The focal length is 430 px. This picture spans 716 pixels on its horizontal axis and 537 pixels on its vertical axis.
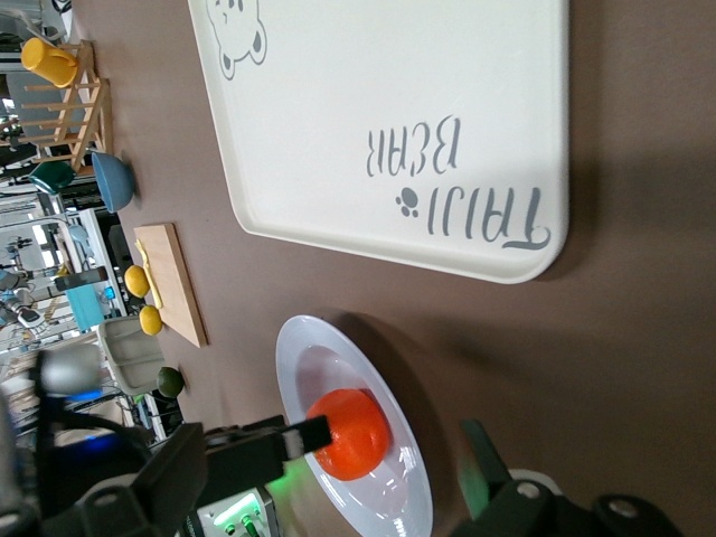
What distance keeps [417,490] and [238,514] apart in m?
0.59

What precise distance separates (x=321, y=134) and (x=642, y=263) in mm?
233

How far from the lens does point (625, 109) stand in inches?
6.57

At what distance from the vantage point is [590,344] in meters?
0.21

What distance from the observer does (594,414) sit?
0.21m

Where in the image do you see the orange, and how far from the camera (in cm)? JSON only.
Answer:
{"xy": [348, 433], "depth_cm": 34.3}

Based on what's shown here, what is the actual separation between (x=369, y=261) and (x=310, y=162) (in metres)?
0.10

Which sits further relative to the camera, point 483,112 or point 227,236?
point 227,236

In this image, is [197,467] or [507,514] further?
[197,467]

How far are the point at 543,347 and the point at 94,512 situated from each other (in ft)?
0.67

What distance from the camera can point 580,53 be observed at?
0.17 metres

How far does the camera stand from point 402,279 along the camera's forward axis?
30.5 centimetres

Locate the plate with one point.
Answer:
(335, 357)

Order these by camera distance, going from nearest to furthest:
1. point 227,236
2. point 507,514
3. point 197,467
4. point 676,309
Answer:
1. point 507,514
2. point 197,467
3. point 676,309
4. point 227,236

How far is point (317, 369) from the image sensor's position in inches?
16.44

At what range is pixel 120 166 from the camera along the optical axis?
0.93 metres

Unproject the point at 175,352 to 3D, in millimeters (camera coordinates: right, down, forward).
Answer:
(-498, 222, 1157)

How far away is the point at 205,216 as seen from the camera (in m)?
0.61

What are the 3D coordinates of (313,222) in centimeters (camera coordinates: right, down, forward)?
(-4.1, -4.2, 37.6)
